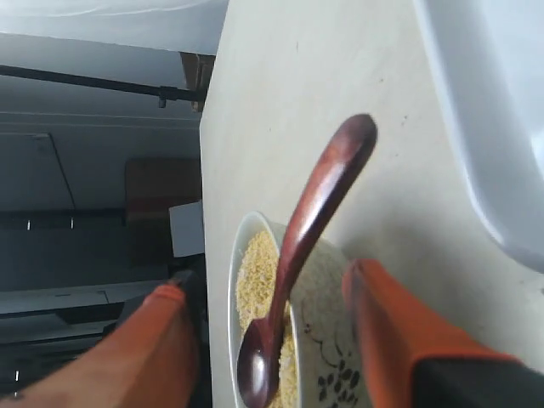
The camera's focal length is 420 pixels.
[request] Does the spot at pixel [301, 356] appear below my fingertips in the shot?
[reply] Yep
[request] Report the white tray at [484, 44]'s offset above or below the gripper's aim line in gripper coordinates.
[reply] Up: 69 mm
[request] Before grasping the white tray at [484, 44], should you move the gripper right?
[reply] Yep
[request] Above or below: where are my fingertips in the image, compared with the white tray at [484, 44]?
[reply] Below
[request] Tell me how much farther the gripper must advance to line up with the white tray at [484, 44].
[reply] 47 mm
